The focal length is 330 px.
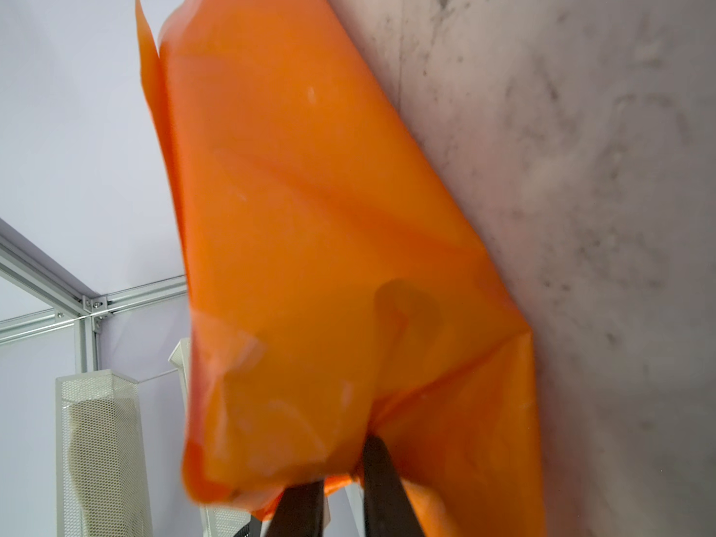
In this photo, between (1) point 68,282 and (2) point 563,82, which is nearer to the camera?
(2) point 563,82

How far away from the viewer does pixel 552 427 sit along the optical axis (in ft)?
0.298

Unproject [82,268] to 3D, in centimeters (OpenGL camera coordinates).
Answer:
(-48.1, 0.0, -54.6)

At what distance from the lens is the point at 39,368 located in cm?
57.8

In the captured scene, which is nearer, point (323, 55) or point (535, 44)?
point (535, 44)

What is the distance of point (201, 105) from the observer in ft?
0.294

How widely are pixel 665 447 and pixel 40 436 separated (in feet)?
2.668

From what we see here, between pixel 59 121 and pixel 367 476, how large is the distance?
0.465 m

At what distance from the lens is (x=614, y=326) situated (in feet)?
0.227

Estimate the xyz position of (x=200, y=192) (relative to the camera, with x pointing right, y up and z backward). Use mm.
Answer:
(-39, 17, -78)

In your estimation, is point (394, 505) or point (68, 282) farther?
point (68, 282)

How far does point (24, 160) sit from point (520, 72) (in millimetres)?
516

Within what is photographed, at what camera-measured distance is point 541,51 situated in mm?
68

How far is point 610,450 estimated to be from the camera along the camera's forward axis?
77 mm

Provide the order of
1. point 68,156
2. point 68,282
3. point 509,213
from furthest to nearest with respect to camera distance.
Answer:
point 68,282 > point 68,156 > point 509,213

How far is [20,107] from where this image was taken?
31.5 centimetres

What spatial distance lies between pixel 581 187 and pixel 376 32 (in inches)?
3.59

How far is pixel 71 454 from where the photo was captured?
1.387 feet

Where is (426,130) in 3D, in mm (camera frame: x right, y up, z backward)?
(22, 41, -108)

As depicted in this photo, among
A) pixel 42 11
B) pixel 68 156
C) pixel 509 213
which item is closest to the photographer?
pixel 509 213

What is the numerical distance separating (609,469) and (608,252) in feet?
0.158

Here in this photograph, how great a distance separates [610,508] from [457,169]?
0.288ft

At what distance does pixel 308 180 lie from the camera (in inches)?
3.26
